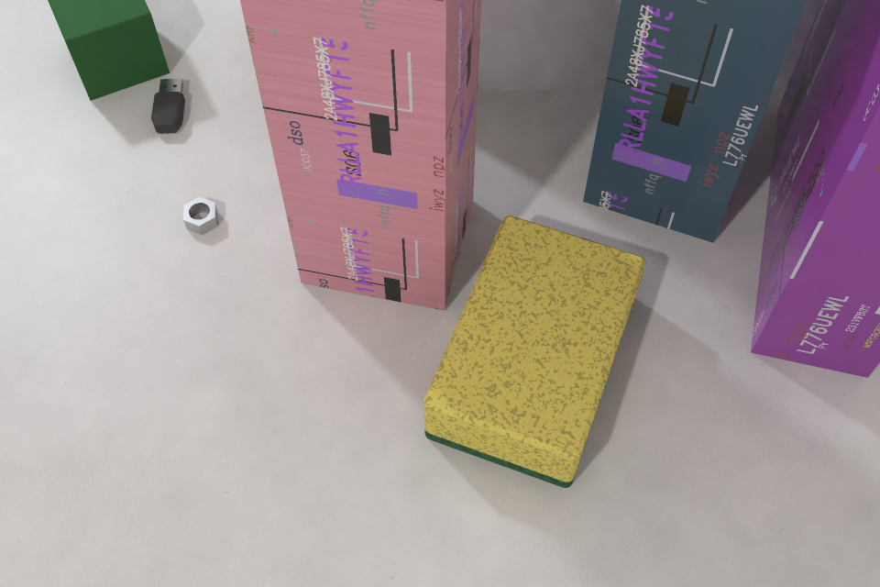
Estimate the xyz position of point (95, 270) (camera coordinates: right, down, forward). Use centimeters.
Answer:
(-17.4, -1.2, 53.5)

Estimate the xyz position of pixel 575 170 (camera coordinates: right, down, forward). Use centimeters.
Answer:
(7.2, -6.6, 56.7)

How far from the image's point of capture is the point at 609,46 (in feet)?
1.862

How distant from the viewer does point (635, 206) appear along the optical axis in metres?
0.542

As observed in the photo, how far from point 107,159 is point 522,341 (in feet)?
0.839

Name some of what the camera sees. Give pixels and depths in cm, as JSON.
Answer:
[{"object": "nut", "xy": [198, 208], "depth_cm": 55.0}, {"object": "sponge", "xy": [533, 350], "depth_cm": 46.8}]

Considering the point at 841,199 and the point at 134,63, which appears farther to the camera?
the point at 134,63

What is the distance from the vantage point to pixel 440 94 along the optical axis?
0.388 metres

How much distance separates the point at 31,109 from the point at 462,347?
29.4cm

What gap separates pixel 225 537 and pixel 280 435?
52 millimetres

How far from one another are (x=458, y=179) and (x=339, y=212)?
0.056 metres

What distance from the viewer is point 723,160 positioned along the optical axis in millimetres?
489

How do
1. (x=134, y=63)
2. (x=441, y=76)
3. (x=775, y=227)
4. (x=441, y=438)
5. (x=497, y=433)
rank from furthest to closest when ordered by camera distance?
1. (x=134, y=63)
2. (x=775, y=227)
3. (x=441, y=438)
4. (x=497, y=433)
5. (x=441, y=76)

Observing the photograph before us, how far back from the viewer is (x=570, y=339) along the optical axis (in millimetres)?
471

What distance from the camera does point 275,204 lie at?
55.6 centimetres

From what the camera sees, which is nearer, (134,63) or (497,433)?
(497,433)

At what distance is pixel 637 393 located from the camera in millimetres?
498

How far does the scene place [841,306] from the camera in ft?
1.506
